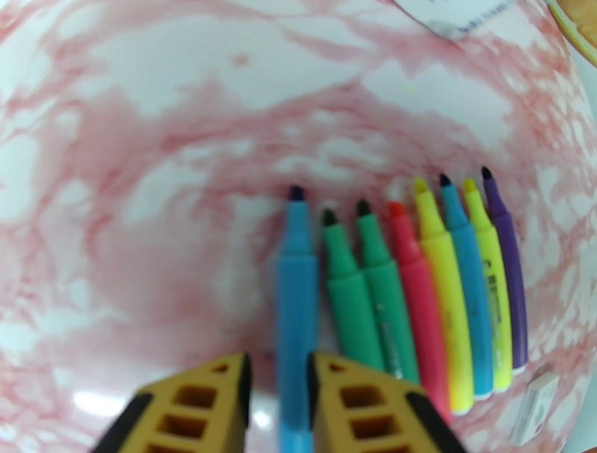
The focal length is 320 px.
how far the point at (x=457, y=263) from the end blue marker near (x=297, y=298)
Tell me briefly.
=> About 2.8 inches apart.
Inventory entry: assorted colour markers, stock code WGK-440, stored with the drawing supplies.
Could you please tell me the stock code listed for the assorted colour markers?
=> WGK-440
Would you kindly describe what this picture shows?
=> Several colourful markers lie side by side on a red-and-white marbled surface, with yellow and black gripper fingers at the bottom edge.
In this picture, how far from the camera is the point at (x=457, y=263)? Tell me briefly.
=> 4.6 inches.
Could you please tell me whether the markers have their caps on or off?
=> The markers have their caps off, with their tips exposed.
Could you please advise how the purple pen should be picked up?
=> Gently, by the middle of its barrel.
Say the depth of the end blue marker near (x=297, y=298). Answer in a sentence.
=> Its depth is about 4.2 inches.
